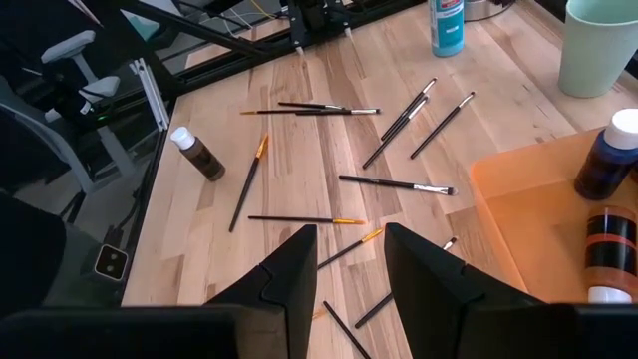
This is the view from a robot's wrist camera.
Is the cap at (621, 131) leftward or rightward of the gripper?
right

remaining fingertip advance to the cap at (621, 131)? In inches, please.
6.6 in

